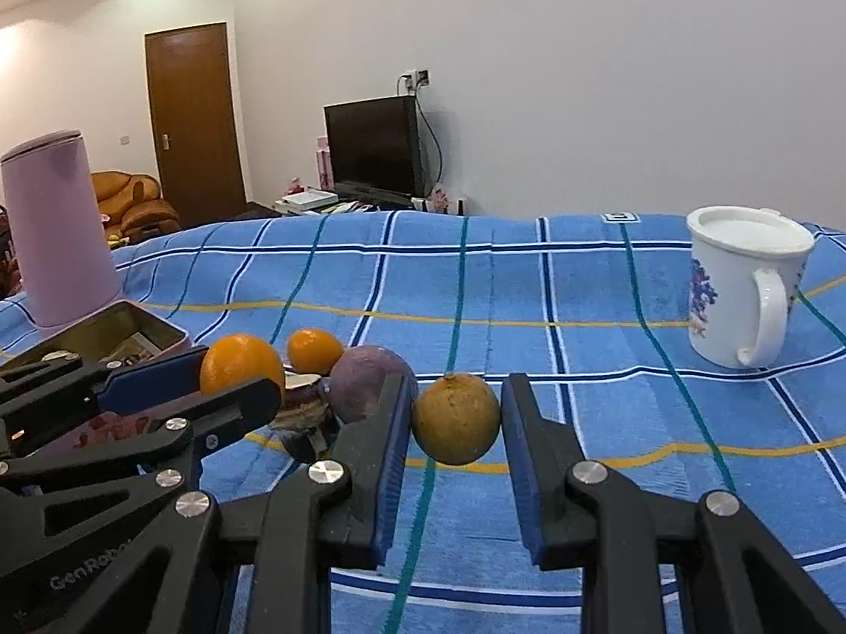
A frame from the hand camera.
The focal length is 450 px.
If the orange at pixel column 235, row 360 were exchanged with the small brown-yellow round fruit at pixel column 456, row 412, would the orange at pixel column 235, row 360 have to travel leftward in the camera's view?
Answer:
No
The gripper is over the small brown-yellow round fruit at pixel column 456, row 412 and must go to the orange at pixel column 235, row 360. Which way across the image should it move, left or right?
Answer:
Left
